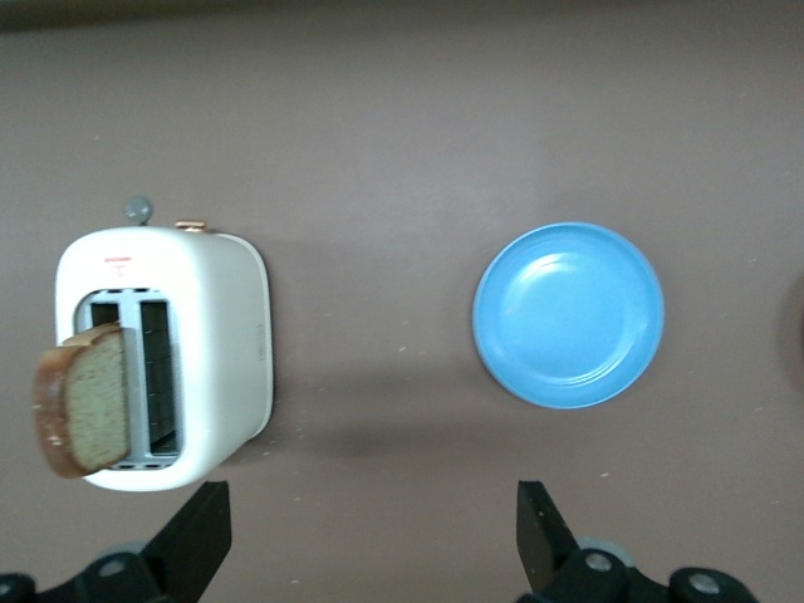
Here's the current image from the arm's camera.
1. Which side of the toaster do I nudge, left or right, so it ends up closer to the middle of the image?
left
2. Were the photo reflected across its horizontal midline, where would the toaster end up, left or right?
left
